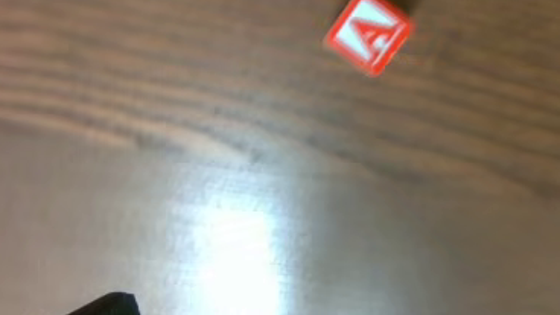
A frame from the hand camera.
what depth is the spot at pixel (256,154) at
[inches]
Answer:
10.8 in.
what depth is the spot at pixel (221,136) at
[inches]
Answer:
10.8 in.
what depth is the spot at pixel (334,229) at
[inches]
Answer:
11.1 in.
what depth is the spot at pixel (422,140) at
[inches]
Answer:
10.3 in.
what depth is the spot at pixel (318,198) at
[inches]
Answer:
10.9 in.
